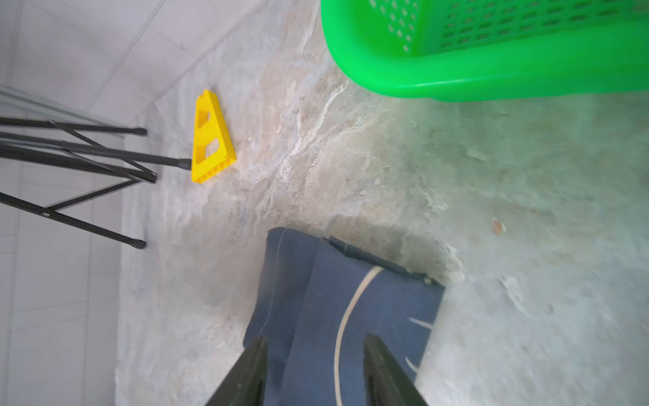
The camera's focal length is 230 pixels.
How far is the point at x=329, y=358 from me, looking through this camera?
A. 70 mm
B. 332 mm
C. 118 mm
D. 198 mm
D
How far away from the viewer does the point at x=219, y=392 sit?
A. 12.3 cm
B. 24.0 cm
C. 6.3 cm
C
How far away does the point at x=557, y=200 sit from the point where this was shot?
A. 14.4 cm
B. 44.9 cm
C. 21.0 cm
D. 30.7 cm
A
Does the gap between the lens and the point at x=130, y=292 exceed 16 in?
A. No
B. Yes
B
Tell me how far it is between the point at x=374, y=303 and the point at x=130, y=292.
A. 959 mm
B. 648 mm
B
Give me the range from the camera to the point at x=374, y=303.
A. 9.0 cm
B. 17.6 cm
B
